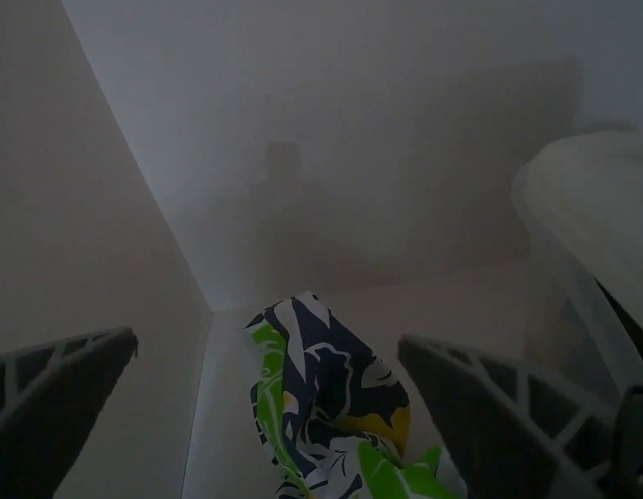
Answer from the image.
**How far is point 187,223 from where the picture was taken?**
Point 187,223 sits about 18.8 inches away.

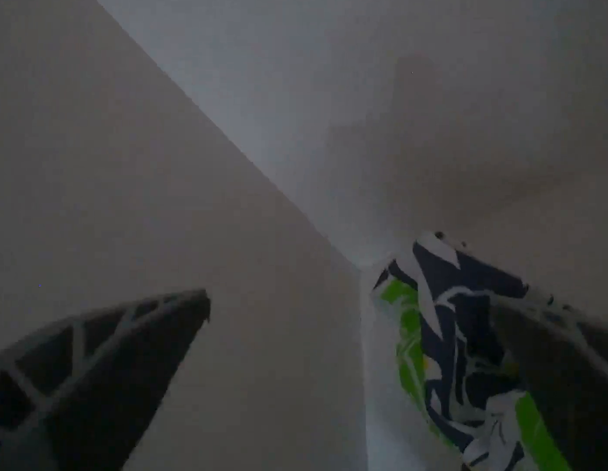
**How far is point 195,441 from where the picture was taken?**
Point 195,441 sits about 10.8 inches away.

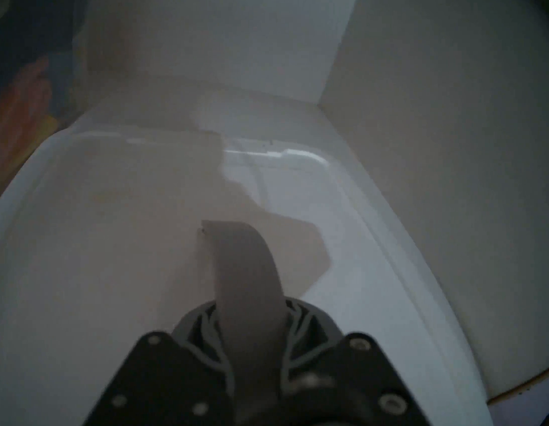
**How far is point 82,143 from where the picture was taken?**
Point 82,143 sits about 8.4 inches away.

